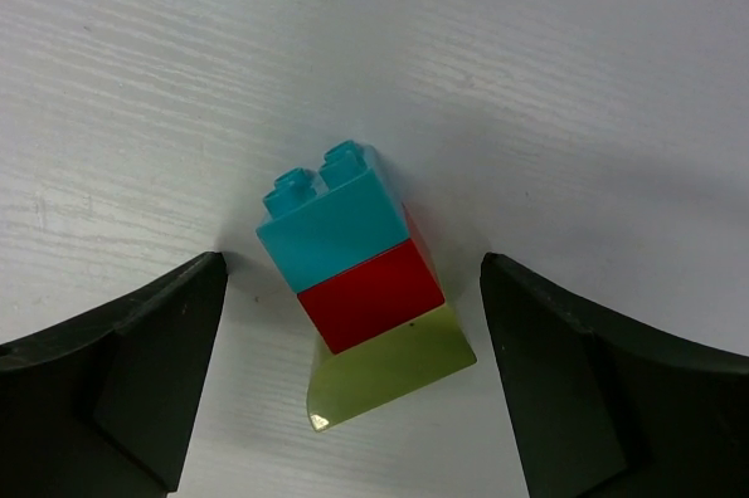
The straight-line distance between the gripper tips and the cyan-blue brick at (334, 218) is 0.038 m.
